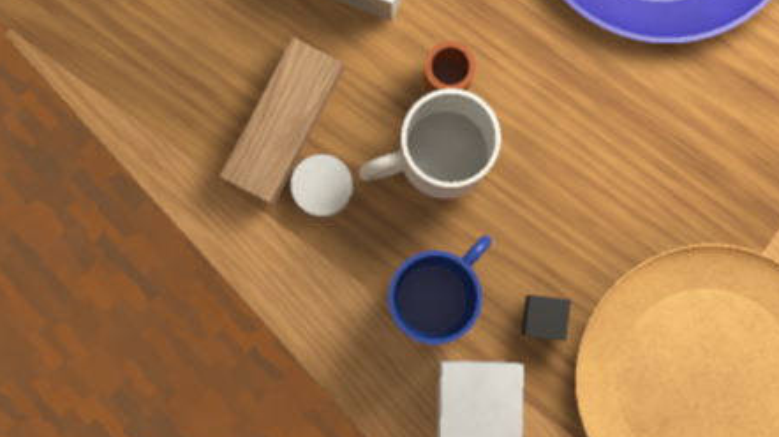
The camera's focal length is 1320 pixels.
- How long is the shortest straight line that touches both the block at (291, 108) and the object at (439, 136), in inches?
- 2.2 in
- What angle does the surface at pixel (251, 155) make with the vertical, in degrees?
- 90°
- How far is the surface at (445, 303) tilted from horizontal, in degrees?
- 0°
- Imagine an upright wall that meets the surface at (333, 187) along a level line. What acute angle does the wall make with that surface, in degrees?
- 90°
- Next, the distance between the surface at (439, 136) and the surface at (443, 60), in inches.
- 2.5 in
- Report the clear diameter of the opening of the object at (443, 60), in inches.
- 1.2 in
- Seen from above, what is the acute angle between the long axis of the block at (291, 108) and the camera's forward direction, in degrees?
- 24°
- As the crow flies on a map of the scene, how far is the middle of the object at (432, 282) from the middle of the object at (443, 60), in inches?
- 7.2 in
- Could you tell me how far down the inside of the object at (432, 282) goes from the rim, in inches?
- 2.8 in
